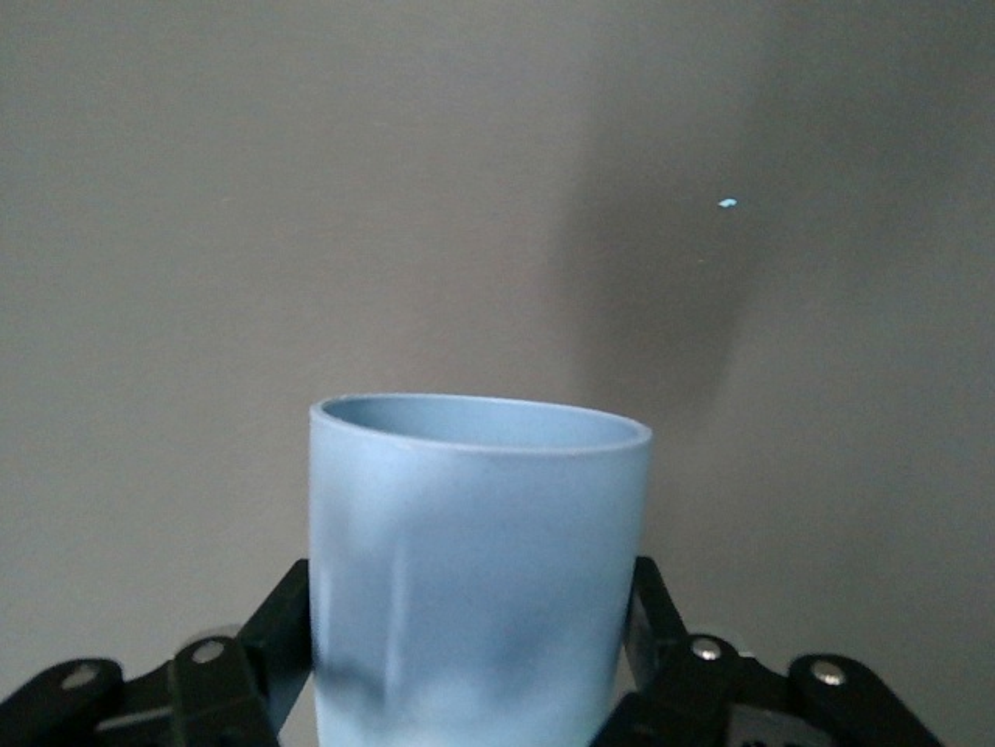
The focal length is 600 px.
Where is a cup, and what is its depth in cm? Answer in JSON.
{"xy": [474, 520], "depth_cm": 10.6}
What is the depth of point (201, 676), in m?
0.103
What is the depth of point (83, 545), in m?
0.336
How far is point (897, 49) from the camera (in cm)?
25.8
